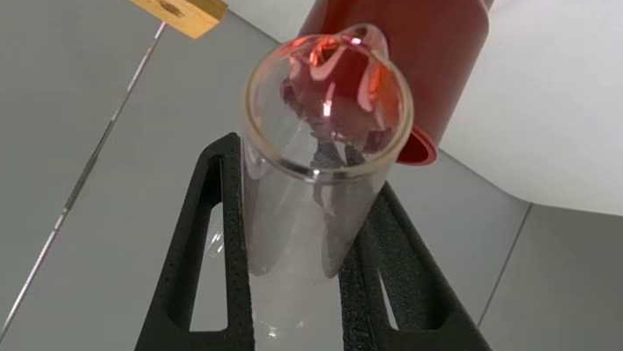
- real distance the spot at (x=408, y=199) to the spot at (x=145, y=39): 11.2 inches
- viewer distance to the spot at (x=540, y=197): 22.7 inches
- farther from lens, the spot at (x=337, y=3) or the spot at (x=408, y=199): the spot at (x=408, y=199)
- d(the spot at (x=451, y=104), the spot at (x=533, y=84)): 5.2 inches
- the spot at (x=451, y=104) depth from viewpoint: 10.1 inches
- the spot at (x=145, y=39) camera depth: 16.7 inches
- dist the spot at (x=337, y=3) to the spot at (x=540, y=197): 15.5 inches
